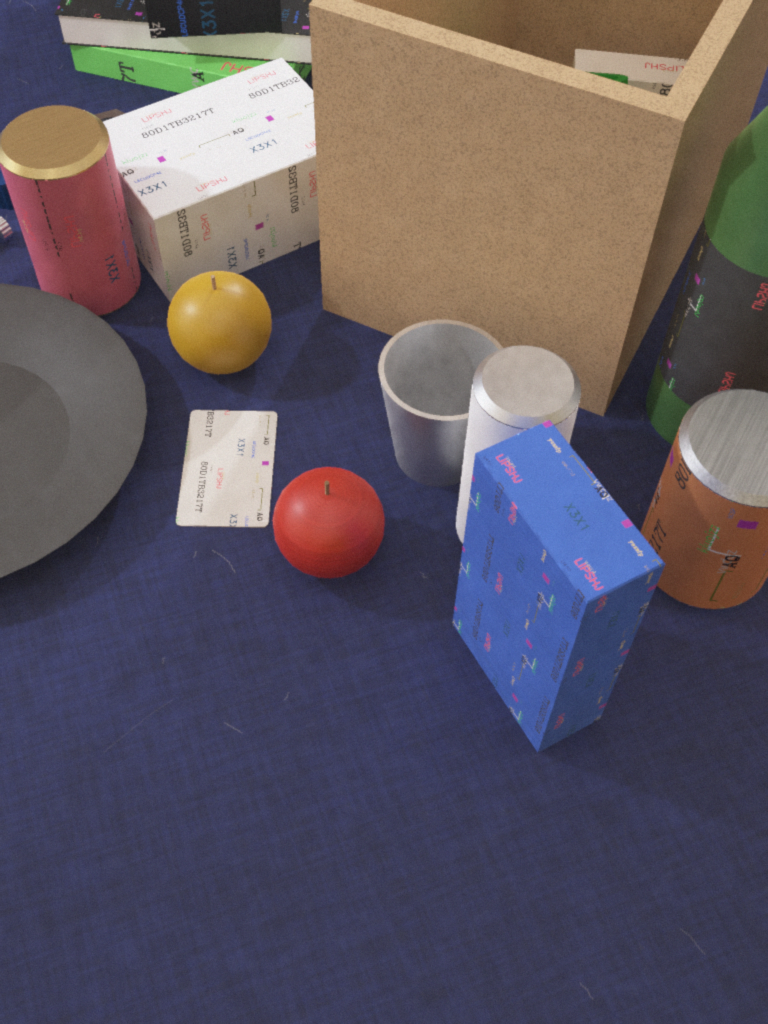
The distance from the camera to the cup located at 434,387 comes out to 68.4 cm.
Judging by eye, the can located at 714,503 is 55.6 cm from the camera.
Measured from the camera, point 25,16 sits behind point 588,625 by 46.4 cm.
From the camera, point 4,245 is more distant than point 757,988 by 26.5 cm.
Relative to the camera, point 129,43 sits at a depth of 87.0 cm.
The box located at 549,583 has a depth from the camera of 48.1 cm.
